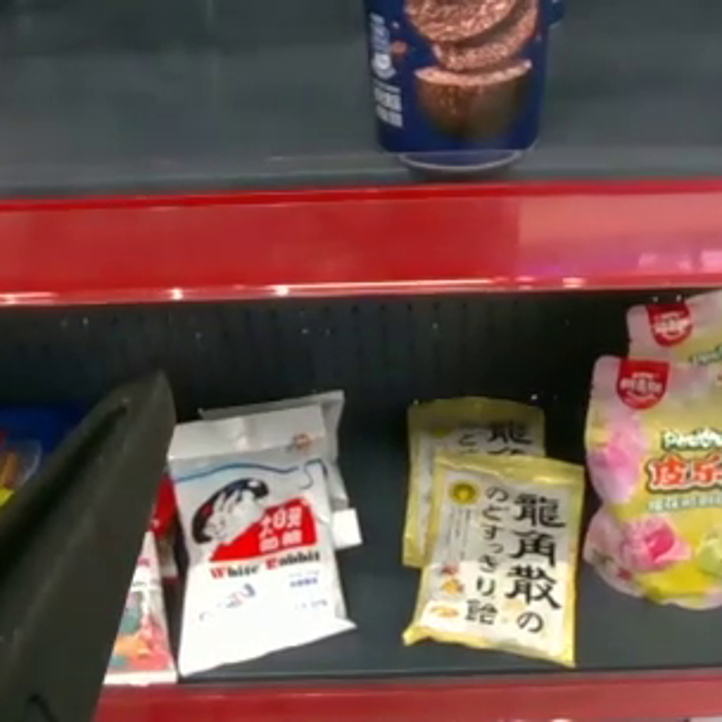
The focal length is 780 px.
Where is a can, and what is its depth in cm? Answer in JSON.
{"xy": [454, 48], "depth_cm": 26.1}
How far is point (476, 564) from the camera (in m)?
0.626
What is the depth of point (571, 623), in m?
0.603
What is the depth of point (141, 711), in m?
0.600
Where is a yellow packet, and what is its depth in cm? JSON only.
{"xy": [509, 499], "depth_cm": 66.9}
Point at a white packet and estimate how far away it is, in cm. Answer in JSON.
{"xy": [264, 606], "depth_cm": 60.8}
